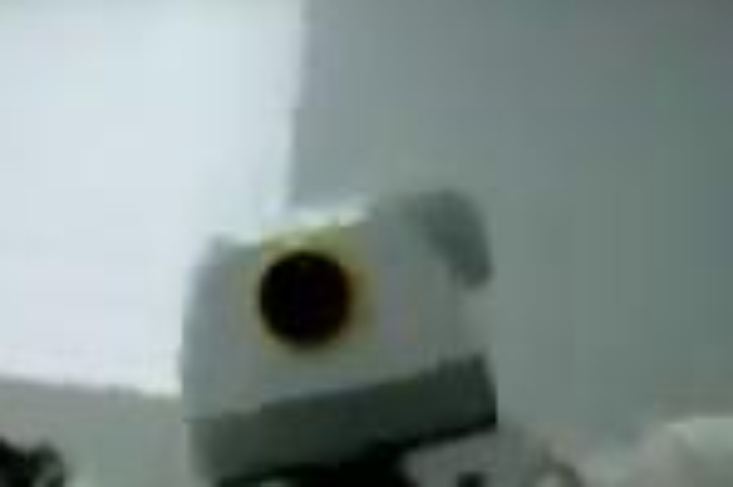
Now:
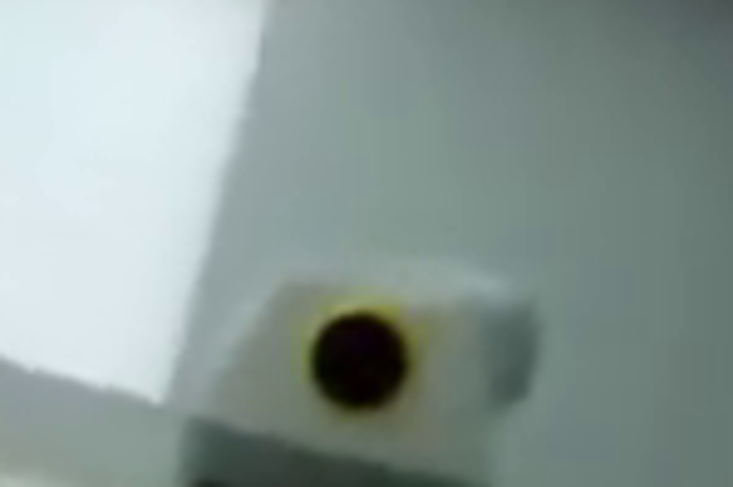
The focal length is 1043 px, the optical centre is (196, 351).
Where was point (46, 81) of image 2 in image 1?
[96, 110]
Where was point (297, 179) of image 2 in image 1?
[359, 167]
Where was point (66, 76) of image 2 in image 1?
[115, 102]
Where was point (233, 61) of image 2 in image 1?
[279, 57]
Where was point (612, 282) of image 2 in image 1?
[686, 221]
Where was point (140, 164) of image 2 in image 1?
[201, 177]
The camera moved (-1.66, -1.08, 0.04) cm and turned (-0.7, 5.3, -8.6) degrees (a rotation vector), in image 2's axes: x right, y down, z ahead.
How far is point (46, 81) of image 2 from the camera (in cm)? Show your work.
In image 1: (96, 110)
Lens distortion: too large to triangulate
Estimated depth ≈ 260.3 cm
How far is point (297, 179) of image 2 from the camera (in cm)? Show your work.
In image 1: (359, 167)
Lens distortion: small
Without the rotation = (359, 167) rotated by (0.7, -5.3, 8.6) degrees = (288, 175)
Disparity in x = 288 − 297 = -9 px, too small to triangulate
Estimated depth ≈ 255.0 cm
